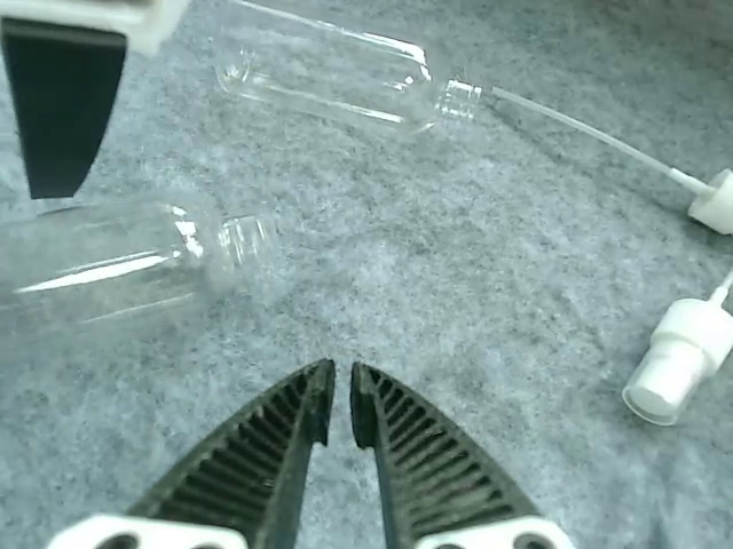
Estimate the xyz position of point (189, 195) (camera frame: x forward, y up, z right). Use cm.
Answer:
(20.7, 3.2, -7.6)

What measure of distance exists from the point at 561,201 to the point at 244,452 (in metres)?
0.182

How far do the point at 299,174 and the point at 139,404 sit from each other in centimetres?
10.9

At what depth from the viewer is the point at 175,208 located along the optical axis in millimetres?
203

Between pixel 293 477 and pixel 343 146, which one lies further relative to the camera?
pixel 343 146

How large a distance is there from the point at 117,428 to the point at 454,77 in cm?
21.9

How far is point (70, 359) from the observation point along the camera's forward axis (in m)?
0.166

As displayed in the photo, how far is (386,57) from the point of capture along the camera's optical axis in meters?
0.225

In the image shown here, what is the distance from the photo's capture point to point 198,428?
159 millimetres

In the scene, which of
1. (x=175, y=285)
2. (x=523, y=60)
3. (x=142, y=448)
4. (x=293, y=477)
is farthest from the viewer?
(x=523, y=60)

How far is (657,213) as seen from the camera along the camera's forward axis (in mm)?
228

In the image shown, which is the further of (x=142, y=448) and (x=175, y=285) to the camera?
(x=175, y=285)

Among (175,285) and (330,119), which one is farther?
(330,119)

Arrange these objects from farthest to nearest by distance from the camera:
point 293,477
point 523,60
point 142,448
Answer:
point 523,60 → point 142,448 → point 293,477

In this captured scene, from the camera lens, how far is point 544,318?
0.633 ft

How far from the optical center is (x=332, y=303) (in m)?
0.187

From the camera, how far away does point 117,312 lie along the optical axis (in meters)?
0.177

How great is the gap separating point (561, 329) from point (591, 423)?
35 mm

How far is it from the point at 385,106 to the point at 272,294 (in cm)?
11.2

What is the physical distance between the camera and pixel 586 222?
22.1 cm

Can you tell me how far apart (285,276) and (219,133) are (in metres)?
0.080

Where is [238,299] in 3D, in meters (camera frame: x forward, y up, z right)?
(0.184, -0.008, -0.050)

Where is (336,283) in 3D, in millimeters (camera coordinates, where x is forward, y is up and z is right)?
(192, -3, -16)
